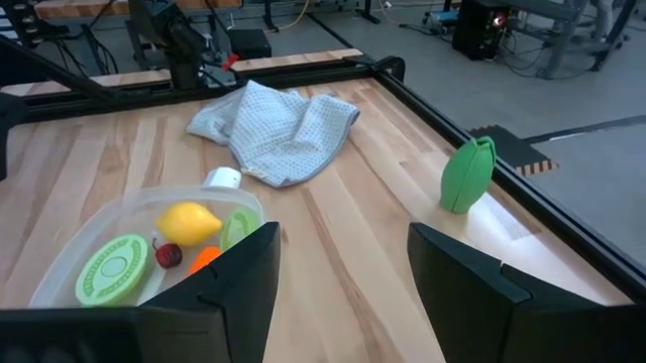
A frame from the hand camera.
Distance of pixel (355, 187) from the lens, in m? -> Close to 0.421 metres.
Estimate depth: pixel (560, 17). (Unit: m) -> Around 2.843 metres.
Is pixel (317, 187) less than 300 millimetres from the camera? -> No
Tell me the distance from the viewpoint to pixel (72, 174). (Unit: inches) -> It's roughly 17.2 inches from the lens.
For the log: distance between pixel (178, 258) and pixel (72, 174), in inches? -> About 9.8 inches, straight-line.
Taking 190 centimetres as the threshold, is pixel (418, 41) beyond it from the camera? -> Yes
